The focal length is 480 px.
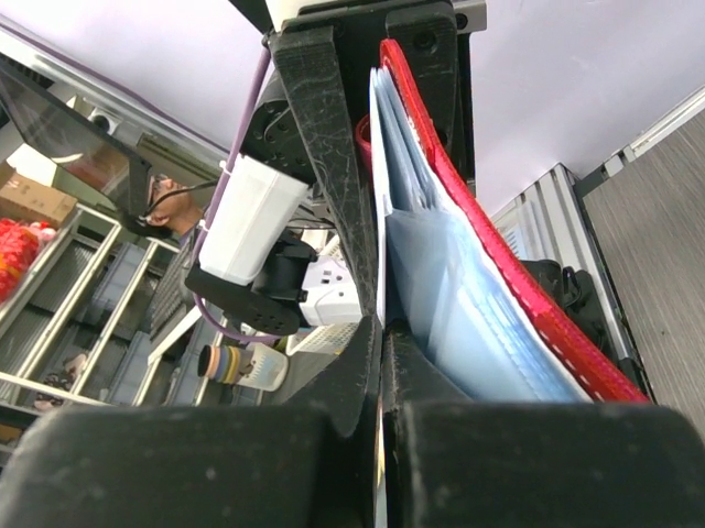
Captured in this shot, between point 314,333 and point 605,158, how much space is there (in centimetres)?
62.9

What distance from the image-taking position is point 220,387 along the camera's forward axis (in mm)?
3924

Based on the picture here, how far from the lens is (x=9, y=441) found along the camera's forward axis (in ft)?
11.928

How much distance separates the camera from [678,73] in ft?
1.901

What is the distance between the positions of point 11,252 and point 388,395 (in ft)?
13.433

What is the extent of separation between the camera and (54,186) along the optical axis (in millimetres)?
3892

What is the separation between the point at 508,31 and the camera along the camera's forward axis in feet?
1.877

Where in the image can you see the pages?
(459, 303)

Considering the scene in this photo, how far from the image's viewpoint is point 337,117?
0.555 feet

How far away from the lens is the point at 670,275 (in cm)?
46.2

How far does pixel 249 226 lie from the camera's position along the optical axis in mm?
403

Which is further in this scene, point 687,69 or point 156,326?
point 156,326

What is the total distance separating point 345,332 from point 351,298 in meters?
0.524

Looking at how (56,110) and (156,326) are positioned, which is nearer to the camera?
(56,110)

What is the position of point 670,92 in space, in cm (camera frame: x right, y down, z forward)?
(42.2, -22.8, 59.8)

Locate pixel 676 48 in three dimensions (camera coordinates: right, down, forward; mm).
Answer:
(403, -268, 559)

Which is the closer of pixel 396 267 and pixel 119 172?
pixel 396 267
